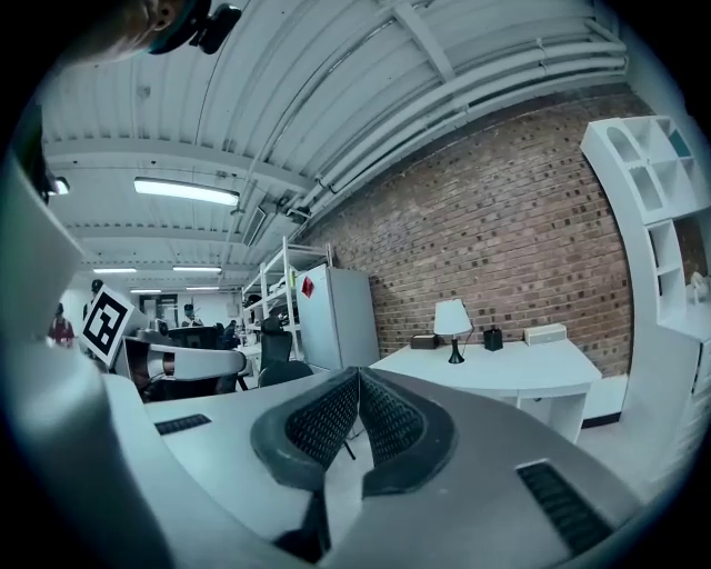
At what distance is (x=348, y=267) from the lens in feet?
6.476

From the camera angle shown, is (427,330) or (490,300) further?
(427,330)

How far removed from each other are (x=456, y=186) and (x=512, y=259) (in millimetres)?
718

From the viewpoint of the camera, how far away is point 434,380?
726 mm

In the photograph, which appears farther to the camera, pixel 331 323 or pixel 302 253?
pixel 302 253

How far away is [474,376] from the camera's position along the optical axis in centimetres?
65.8

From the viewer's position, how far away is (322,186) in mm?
1652

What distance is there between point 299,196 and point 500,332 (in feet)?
8.208

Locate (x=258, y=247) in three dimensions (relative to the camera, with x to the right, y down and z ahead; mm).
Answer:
(-2028, -778, 2984)

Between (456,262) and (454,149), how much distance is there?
39.61 inches

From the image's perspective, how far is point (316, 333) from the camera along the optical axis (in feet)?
4.492

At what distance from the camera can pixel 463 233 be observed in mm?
1124

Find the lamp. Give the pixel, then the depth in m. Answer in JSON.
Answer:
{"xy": [453, 318], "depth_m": 0.834}

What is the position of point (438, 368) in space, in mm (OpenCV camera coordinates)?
(447, 471, 854)

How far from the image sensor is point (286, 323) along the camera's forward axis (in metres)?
1.796

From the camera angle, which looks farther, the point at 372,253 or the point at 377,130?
the point at 372,253

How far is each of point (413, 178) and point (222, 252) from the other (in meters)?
4.357

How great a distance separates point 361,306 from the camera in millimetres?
1518
